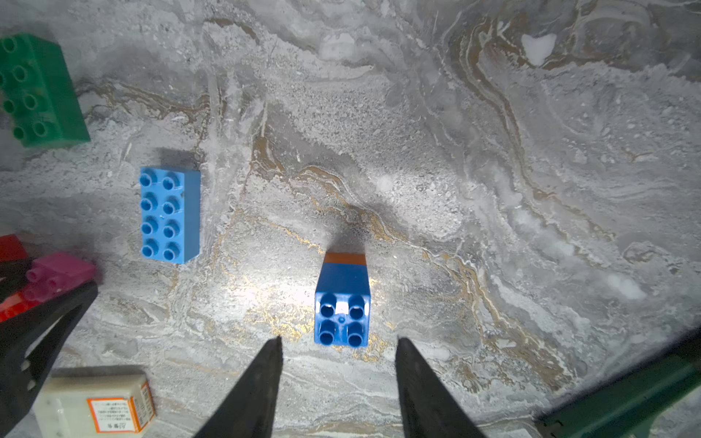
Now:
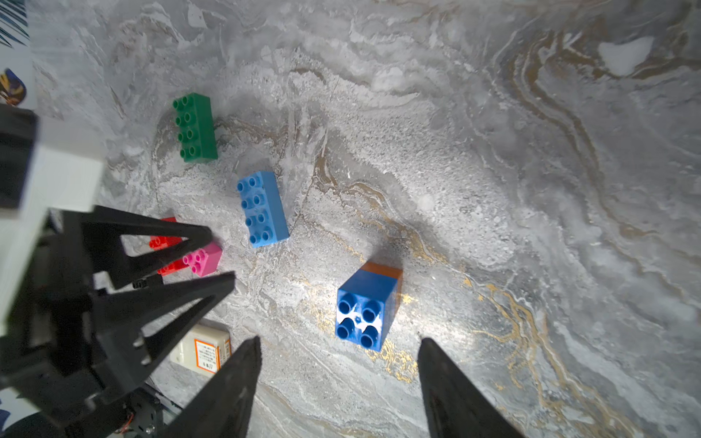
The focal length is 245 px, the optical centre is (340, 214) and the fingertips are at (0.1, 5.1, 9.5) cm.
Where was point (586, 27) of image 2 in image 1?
[513, 18]
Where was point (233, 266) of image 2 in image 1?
[140, 288]
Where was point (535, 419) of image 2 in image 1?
[478, 357]
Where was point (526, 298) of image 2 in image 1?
[471, 260]
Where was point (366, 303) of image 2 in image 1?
[350, 300]
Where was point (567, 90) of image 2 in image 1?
[500, 74]
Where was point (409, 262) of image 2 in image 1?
[371, 245]
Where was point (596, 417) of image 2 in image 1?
[517, 340]
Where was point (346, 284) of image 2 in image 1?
[320, 283]
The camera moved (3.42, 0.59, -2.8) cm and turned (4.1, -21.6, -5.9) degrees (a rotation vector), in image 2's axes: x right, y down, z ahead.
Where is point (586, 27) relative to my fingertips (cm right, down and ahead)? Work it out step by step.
Same point in image 1: (513, 18)
Lens distortion: small
Corrected for the turn = (513, 18) rotated by (-4.1, 21.6, 5.9) degrees = (724, -9)
Parallax in x = 724 - 586 = 138 px
Pixels from centre = 724 - 340 = 384 px
Depth = (focal length × move right - pixels from centre × move ahead) / parallax = (245 × 3.42 - 384 × (-2.8)) / 138 = (837.9 - (-1075.2)) / 138 = 1913.1 / 138 = 13.9 cm
Right of the camera ≈ 14.0 cm
Down from the camera ≈ -9.9 cm
Offset = (right, down, depth) - fingertips = (14.0, -9.9, 13.9) - (0.1, 5.1, 9.5) = (13.9, -15.0, 4.4) cm
Is that point where the fingertips would close? no
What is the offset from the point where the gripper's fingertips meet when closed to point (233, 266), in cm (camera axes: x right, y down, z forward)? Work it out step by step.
Same point in image 1: (140, 288)
Lens distortion: small
Corrected for the turn = (140, 288) rotated by (-4.1, 21.6, 5.9) degrees = (254, 278)
Parallax in x = 254 - 233 = 21 px
Pixels from centre = 254 - 340 = -86 px
Depth = (focal length × move right - pixels from centre × move ahead) / parallax = (245 × 3.42 - (-86) × (-2.8)) / 21 = (837.9 - 240.8) / 21 = 597.1 / 21 = 28.4 cm
Right of the camera ≈ -12.3 cm
Down from the camera ≈ 5.6 cm
Offset = (right, down, depth) - fingertips = (-12.3, 5.6, 28.4) - (0.1, 5.1, 9.5) = (-12.4, 0.5, 18.9) cm
Is that point where the fingertips would close? no
